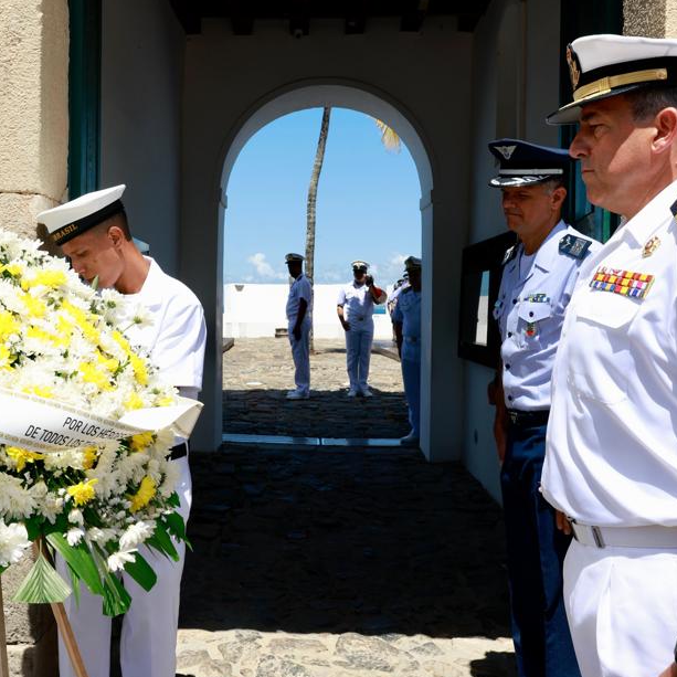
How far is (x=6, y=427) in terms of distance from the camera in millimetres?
1423

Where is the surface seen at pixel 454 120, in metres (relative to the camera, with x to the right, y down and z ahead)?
(1.15, -2.16, 7.62)

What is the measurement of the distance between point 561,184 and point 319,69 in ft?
16.4

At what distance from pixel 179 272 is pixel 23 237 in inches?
198

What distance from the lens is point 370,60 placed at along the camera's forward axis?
301 inches

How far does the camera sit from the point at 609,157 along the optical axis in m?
1.63

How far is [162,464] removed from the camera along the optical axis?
173 centimetres

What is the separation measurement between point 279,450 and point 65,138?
5.70m

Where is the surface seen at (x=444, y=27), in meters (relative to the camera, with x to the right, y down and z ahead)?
(1.05, -3.09, 7.60)

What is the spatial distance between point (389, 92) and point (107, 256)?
5.59 meters

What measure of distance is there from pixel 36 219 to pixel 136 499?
1.51m

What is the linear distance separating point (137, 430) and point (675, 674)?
110 centimetres

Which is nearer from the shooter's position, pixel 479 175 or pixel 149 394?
pixel 149 394

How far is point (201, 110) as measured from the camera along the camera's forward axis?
771cm

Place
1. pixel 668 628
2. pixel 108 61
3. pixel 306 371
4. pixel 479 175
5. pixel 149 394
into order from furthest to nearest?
pixel 306 371, pixel 479 175, pixel 108 61, pixel 149 394, pixel 668 628

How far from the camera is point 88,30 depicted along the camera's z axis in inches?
131

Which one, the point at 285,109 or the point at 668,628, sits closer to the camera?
the point at 668,628

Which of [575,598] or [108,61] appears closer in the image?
[575,598]

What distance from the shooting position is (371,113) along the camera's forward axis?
8.62 metres

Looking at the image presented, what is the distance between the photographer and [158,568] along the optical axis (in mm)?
2534

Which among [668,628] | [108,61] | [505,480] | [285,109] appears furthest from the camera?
[285,109]

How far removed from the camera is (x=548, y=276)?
3.11 meters

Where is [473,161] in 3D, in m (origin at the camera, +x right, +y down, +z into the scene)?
(1.31, -1.71, 7.42)
